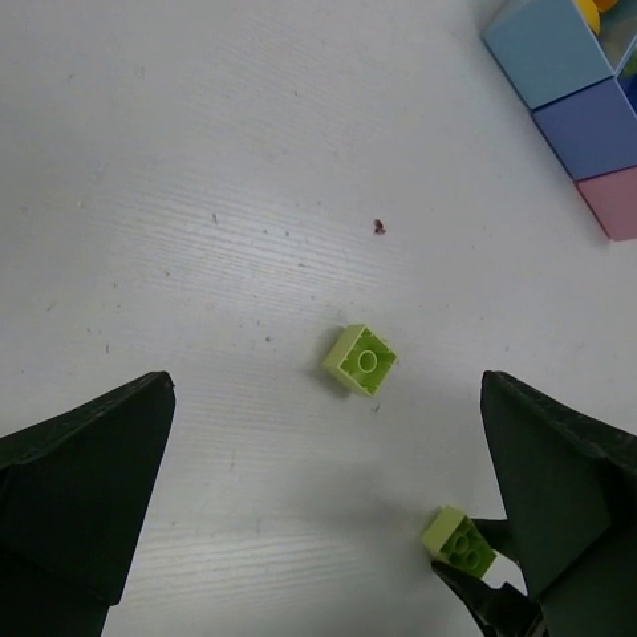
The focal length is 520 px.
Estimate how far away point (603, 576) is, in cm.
8.1
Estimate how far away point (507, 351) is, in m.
0.400
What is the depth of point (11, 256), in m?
0.233
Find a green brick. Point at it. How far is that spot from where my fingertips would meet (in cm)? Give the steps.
Where the fingertips would meet: at (323, 382), depth: about 14.9 cm
Green brick: at (453, 540), depth: about 34.0 cm
Ahead = object depth - fingertip depth = 34.0 - 14.9 = 19.1 cm
Right of the fingertips: about 7.8 cm
Down from the fingertips: about 12.5 cm
Distance = sqrt(ahead^2 + right^2 + down^2) = sqrt(19.1^2 + 7.8^2 + 12.5^2) = 24.1 cm
